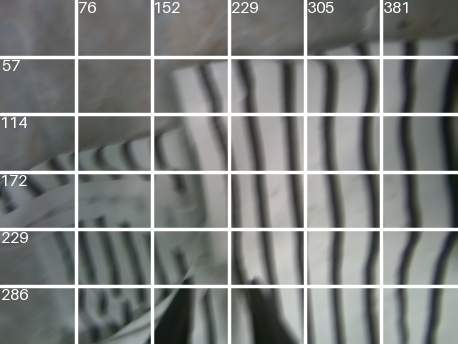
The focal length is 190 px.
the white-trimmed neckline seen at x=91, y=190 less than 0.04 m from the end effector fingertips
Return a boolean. False
